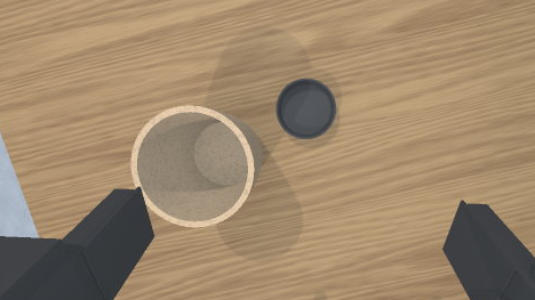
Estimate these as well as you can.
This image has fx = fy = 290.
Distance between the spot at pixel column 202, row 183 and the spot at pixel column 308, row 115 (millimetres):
116 millimeters
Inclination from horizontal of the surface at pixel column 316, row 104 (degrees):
0 degrees
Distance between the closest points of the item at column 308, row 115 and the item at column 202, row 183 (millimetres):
23 millimeters
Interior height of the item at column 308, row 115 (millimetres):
12 millimeters
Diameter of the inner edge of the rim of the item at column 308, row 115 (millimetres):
51 millimeters
